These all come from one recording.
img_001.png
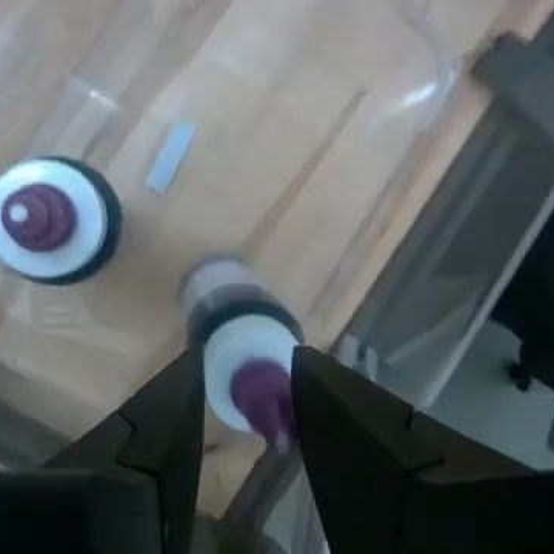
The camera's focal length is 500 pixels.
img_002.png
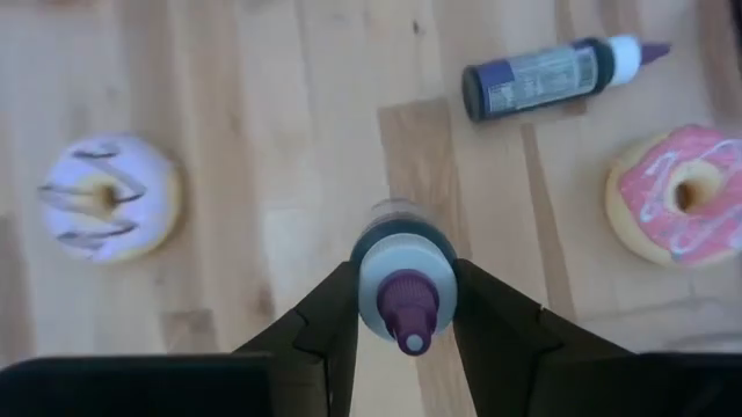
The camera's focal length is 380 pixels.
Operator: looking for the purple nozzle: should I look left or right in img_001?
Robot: left
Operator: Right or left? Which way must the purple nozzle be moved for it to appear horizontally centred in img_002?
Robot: left
